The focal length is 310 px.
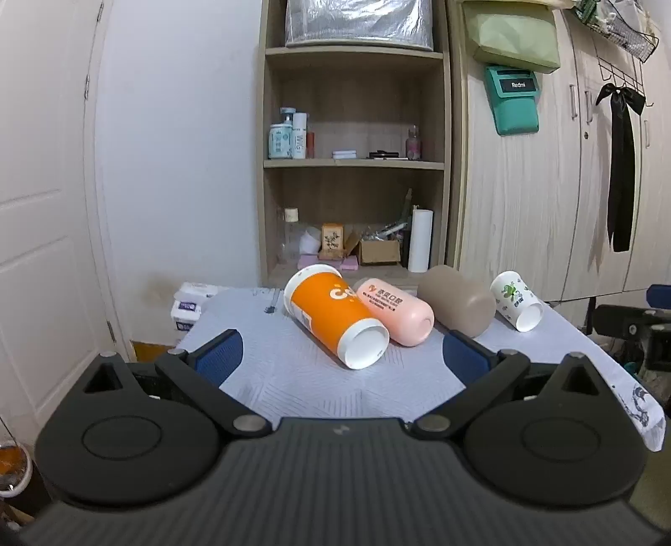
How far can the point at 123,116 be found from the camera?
3.288 feet

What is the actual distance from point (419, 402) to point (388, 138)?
35.20 inches

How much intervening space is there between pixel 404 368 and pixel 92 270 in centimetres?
131.1

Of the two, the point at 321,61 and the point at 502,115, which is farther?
the point at 321,61

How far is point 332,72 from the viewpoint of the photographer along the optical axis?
2.686ft

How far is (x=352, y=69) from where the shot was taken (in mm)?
777

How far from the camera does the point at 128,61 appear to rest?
36.72 inches

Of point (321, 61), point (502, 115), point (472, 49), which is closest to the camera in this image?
point (472, 49)

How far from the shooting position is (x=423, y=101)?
836mm

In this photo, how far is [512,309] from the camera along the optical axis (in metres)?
0.39

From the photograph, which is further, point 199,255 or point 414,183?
point 199,255

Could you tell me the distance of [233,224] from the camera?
1129 mm

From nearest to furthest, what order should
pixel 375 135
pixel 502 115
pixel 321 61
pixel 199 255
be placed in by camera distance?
pixel 502 115
pixel 321 61
pixel 375 135
pixel 199 255

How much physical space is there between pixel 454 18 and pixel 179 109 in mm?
1028

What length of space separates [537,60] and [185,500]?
0.83m

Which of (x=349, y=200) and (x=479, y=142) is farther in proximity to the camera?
(x=349, y=200)

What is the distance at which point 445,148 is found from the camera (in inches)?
28.09

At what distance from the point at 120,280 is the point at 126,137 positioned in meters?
0.64

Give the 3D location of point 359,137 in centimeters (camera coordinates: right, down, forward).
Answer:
(6.6, -39.6, 98.0)

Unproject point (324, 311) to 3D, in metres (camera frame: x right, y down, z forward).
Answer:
(-0.017, 0.060, 0.348)

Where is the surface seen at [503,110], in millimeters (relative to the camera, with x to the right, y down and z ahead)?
(389, -351, 609)

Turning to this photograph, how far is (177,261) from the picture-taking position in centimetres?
116.3

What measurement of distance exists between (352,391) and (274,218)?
0.66 m
